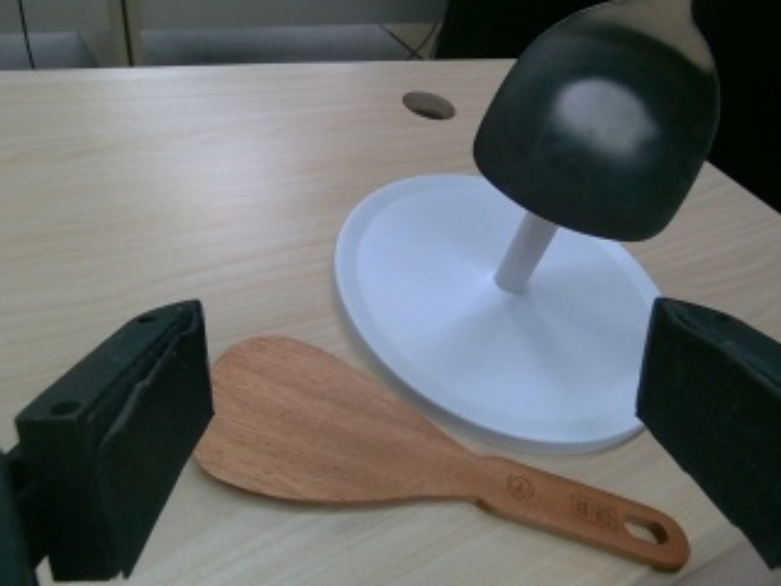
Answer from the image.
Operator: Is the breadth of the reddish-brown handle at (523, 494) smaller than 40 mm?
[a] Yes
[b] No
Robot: [a]
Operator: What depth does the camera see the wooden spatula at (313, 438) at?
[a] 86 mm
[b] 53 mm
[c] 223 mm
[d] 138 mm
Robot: [c]
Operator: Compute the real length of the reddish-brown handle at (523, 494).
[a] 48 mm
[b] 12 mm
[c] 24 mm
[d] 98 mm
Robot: [d]
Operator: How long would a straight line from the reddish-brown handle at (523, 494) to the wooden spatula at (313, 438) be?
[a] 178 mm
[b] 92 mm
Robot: [b]
